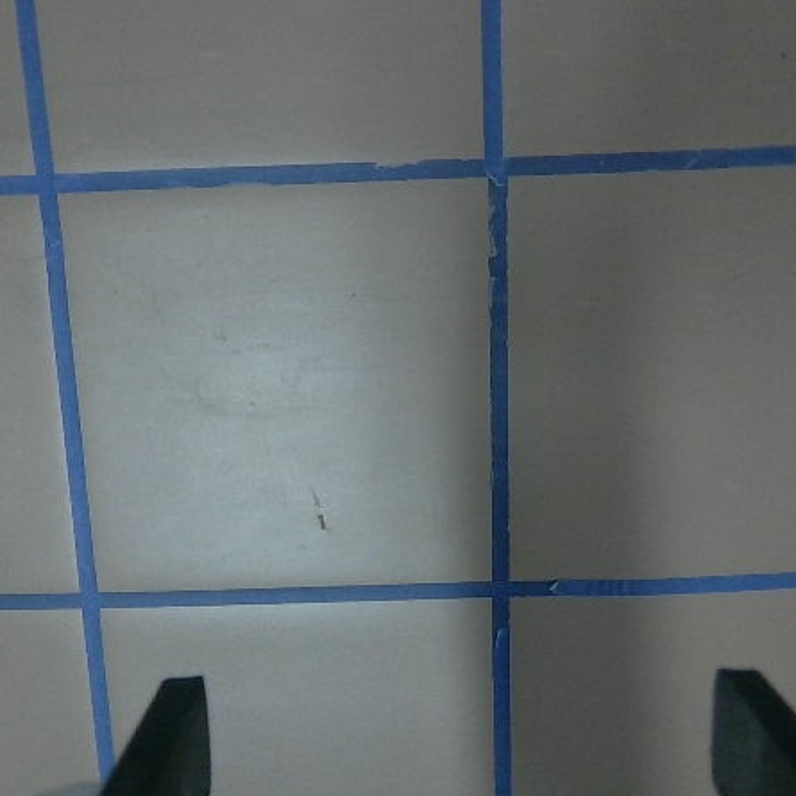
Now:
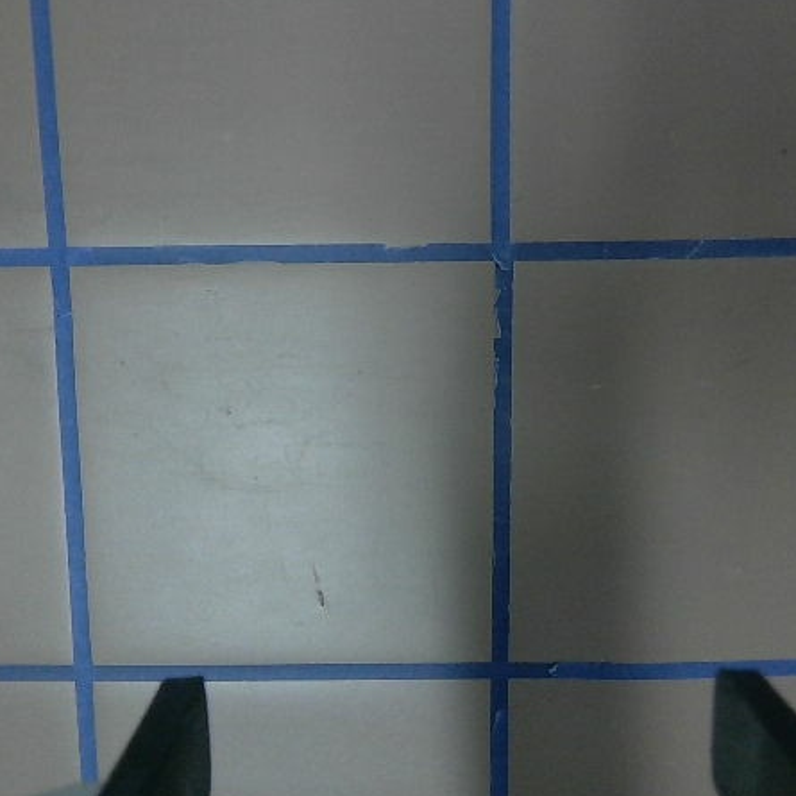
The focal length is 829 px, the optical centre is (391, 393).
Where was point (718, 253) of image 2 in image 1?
[716, 163]
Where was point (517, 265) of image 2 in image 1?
[512, 180]
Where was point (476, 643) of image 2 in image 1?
[477, 563]
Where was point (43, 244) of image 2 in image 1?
[30, 171]
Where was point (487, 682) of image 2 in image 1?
[488, 601]
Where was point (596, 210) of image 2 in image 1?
[591, 121]
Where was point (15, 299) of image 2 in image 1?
[4, 228]
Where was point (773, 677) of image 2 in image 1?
[772, 590]
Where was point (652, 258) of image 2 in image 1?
[648, 170]
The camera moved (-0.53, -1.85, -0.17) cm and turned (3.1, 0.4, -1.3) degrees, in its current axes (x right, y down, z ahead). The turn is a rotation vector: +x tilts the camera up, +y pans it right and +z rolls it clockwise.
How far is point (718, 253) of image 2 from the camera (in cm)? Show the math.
Match in image 1: (716, 163)
Lens distortion: small
Corrected for the turn = (716, 163) rotated by (-3.1, -0.4, 1.3) degrees = (710, 218)
Parallax in y = 218 - 253 = -35 px
Pixels from centre = 218 - 393 = -175 px
Depth = (focal length · move down - pixels from centre · move ahead) / parallax = (829 · (-1.85) - (-175) · (-0.17)) / (-35) = (-1533.65 - 29.75) / (-35) = -1563.4 / (-35) = 44.7 cm
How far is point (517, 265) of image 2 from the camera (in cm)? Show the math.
Match in image 1: (512, 180)
Lens distortion: small
Corrected for the turn = (512, 180) rotated by (-3.1, -0.4, 1.3) degrees = (509, 230)
Parallax in y = 230 - 265 = -35 px
Pixels from centre = 230 - 393 = -163 px
Depth = (focal length · move down - pixels from centre · move ahead) / parallax = (829 · (-1.85) - (-163) · (-0.17)) / (-35) = (-1533.65 - 27.71) / (-35) = -1561.36 / (-35) = 44.6 cm
